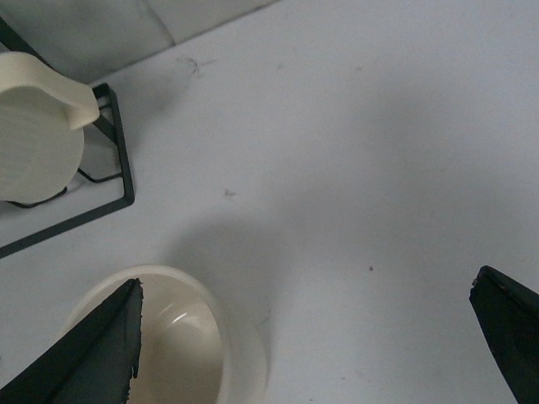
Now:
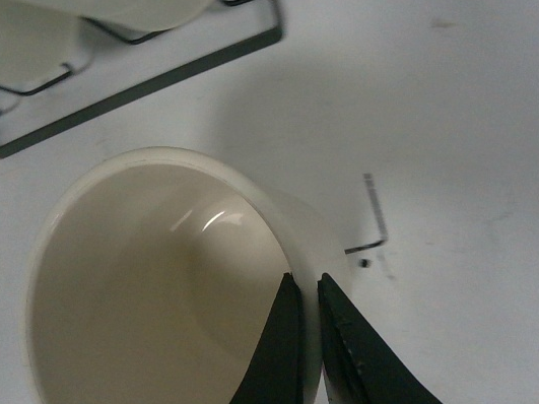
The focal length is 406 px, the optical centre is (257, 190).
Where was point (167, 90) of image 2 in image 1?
[50, 240]
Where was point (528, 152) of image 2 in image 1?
[278, 275]
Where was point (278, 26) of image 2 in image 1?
[128, 196]
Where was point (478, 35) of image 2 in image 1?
[250, 200]
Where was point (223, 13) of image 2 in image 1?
[93, 187]
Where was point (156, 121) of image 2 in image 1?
[39, 263]
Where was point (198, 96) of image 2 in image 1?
[71, 244]
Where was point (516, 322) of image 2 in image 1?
[273, 399]
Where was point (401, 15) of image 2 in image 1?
[206, 188]
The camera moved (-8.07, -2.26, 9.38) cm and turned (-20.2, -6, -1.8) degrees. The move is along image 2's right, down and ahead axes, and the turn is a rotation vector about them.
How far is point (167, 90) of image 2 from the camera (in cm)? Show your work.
Match in image 1: (50, 240)
Lens distortion: small
With the camera's turn undone = (50, 240) rotated by (20.2, 6, 1.8) degrees = (98, 90)
Shift in x = 98 - 167 = -69 px
Pixels from centre = 98 - 257 = -159 px
Depth = (focal length * move right - pixels from centre * move ahead) / shift = (406 * (-8.07) - (-159) * 9.38) / (-69) = (-3276.42 - (-1491.42)) / (-69) = -1785 / (-69) = 25.9 cm
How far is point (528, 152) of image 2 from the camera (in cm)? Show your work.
Match in image 1: (278, 275)
Lens distortion: small
With the camera's turn undone = (278, 275) rotated by (20.2, 6, 1.8) degrees = (321, 132)
Shift in x = 321 - 528 = -207 px
Pixels from centre = 321 - 257 = 64 px
Depth = (focal length * move right - pixels from centre * move ahead) / shift = (406 * (-8.07) - 64 * 9.38) / (-207) = (-3276.42 - 600.32) / (-207) = -3876.74 / (-207) = 18.7 cm
